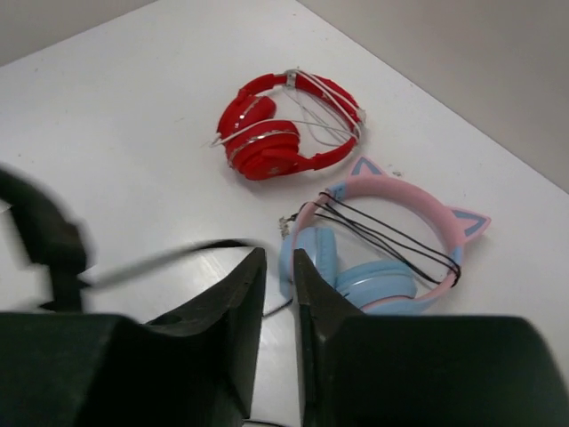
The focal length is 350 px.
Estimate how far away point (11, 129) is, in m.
0.514
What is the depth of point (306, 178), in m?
0.458
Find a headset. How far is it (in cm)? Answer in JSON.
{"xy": [378, 286], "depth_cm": 30.7}
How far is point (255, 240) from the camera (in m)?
0.417
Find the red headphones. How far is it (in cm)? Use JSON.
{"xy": [261, 142], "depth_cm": 39.7}
